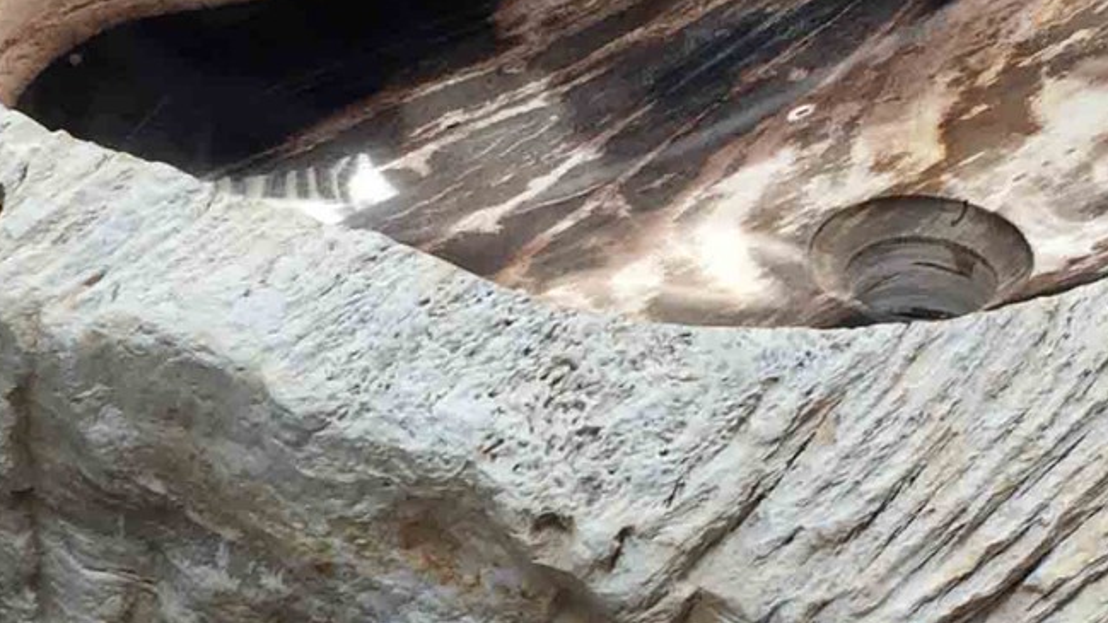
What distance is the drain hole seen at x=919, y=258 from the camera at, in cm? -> The drain hole seen at x=919, y=258 sits about 87.0 cm away.
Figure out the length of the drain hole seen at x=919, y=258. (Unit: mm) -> Best guess, 47 mm.
